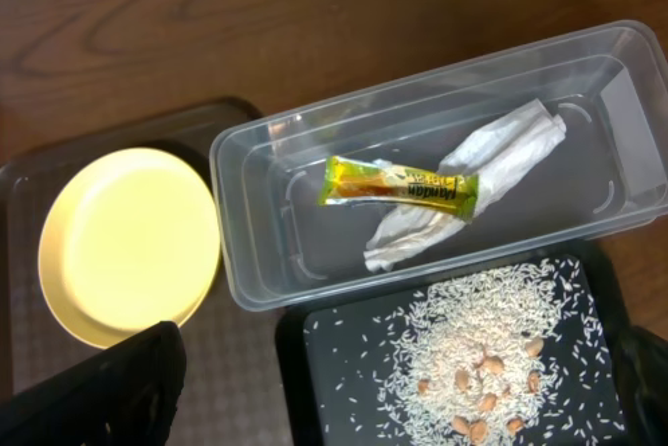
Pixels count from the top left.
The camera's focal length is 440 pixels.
- the white napkin at (506, 148) along-axis offset from the jaw tips: 27.8 cm
- end effector lateral offset to the white napkin at (506, 148): Right: 9.3 cm
